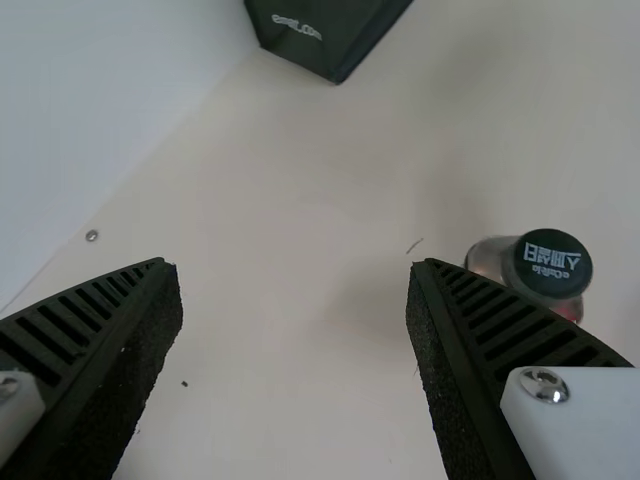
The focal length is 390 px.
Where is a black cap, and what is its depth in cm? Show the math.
Pixel: (552, 262)
Edges: (514, 264), (591, 264)
Size in pixels = 591 - 514 = 77 px
Physical size: about 3.7 cm
Distance = focal length * physical size / size in pixels = 390 * 3.7 / 77 = 18.7 cm
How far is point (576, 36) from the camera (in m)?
0.437
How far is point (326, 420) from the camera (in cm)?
34.0
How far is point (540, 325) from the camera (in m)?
0.086
